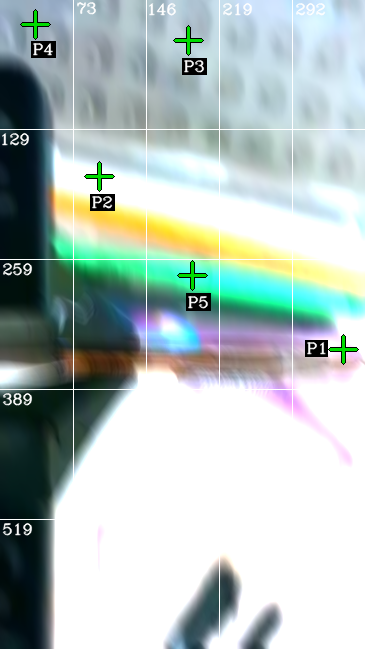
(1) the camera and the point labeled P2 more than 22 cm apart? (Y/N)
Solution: N.
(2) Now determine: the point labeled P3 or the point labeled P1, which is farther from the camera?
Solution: The point labeled P1.
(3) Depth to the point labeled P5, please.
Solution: Approximately 14.0 cm.
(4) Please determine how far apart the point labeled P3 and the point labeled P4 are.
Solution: Approximately 5.7 cm.
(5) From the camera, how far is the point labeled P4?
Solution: Approximately 12.2 cm.
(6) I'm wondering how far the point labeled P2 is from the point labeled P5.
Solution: Approximately 5.7 cm.
